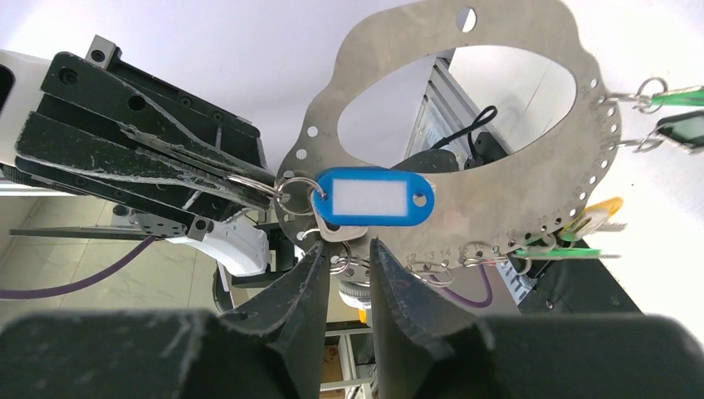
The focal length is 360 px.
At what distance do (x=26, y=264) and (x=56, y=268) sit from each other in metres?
0.21

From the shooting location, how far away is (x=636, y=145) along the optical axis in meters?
0.29

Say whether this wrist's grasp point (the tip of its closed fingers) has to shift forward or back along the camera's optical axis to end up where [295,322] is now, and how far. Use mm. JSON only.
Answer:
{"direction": "back", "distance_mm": 83}

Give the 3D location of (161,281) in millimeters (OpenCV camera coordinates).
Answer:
(-1394, 574, 2596)

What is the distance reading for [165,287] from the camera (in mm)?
2571

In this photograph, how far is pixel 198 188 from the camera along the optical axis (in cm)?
16.7

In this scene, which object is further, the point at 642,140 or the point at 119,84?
the point at 642,140

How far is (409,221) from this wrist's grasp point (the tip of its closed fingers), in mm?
27

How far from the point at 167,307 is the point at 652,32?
2.82 m

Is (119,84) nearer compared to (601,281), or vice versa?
(119,84)

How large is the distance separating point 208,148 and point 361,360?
121.71 inches

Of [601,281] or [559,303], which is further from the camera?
[559,303]

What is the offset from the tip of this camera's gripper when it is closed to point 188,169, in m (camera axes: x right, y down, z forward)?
(-0.075, -0.033, 0.016)

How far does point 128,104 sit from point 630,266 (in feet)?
1.23

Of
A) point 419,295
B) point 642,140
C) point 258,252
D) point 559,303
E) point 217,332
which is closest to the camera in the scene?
point 217,332

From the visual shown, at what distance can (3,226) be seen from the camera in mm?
2429

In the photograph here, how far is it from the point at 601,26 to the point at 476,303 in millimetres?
363

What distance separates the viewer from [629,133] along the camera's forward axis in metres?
0.30

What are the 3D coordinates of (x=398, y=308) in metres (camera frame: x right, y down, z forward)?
(0.010, 0.023, 0.078)

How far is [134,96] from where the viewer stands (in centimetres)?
16.6

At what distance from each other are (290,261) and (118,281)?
102.32 inches

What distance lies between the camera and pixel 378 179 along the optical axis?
0.489 feet

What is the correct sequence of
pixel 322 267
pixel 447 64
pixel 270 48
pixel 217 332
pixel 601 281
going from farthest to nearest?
pixel 447 64, pixel 270 48, pixel 601 281, pixel 322 267, pixel 217 332

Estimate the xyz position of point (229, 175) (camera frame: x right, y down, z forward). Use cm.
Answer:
(-5.7, -1.2, 16.5)

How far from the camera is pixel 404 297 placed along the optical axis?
3.38 inches

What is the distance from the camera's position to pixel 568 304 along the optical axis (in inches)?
14.02

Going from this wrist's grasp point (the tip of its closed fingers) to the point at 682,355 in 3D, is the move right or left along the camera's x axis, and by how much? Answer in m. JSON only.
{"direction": "right", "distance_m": 0.030}
